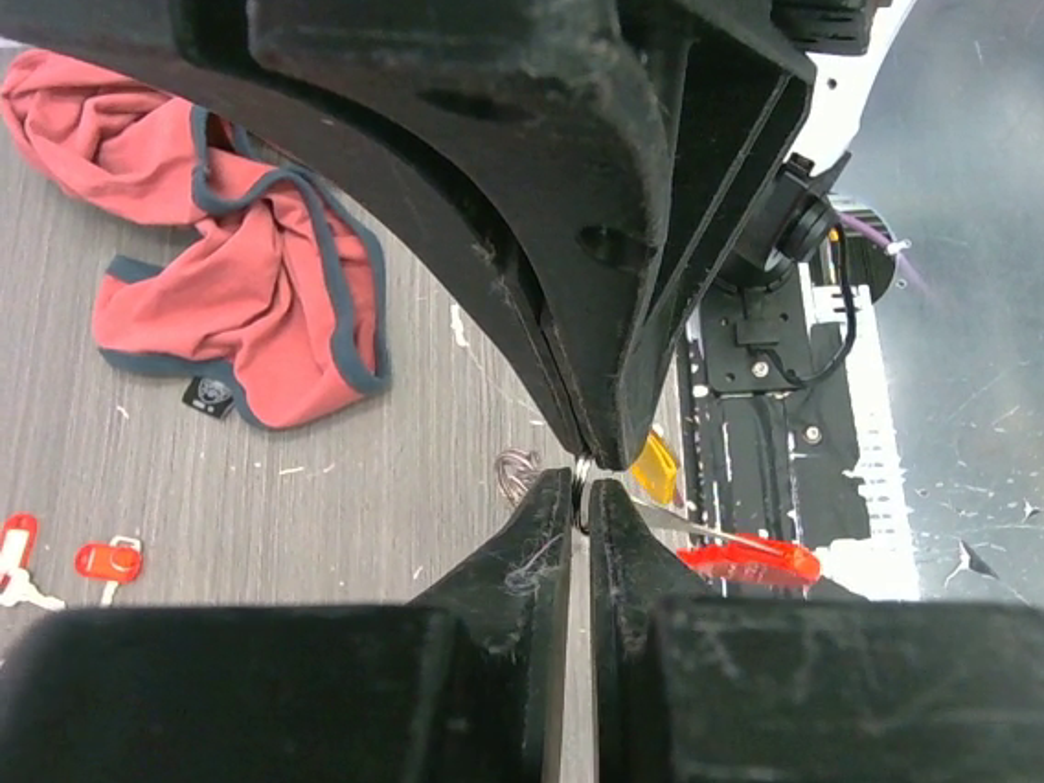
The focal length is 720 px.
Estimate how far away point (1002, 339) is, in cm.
47.9
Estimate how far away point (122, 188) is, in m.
0.486
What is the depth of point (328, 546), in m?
0.472
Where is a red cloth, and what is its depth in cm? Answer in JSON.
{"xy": [267, 307], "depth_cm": 49.6}
